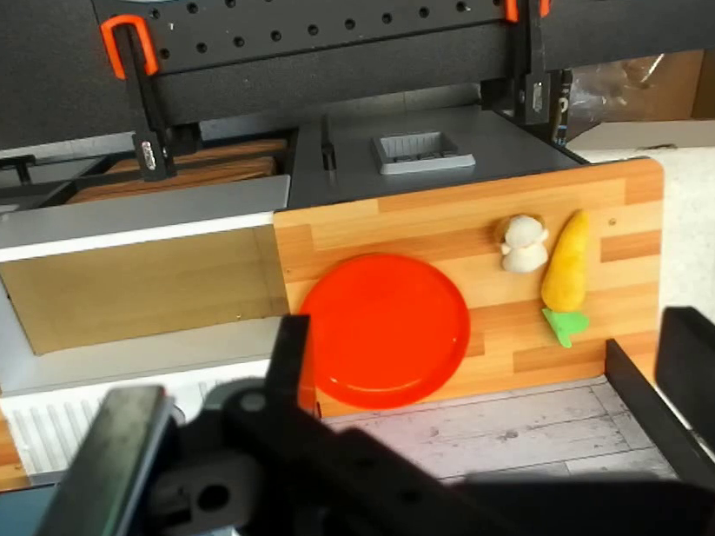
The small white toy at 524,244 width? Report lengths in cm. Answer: 4.3 cm
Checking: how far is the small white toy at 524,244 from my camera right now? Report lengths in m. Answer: 0.628 m
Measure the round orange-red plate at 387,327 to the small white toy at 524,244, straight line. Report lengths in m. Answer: 0.173 m
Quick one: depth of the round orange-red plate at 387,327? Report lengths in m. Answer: 0.691 m
